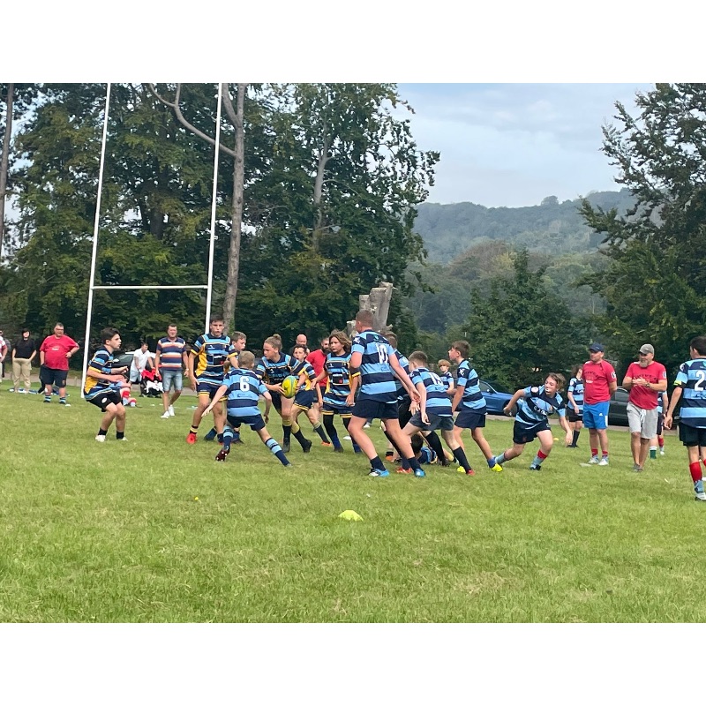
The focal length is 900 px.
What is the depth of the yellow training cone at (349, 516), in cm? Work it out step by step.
Edges: (337, 517), (362, 519)
Real size ≈ 21.9 cm
Size in the image = √((362 - 337)² + (519 - 517)²) = 25 px
Depth = focal length · real size / size in the image = 900 · 21.9 / 25 = 788.4 cm
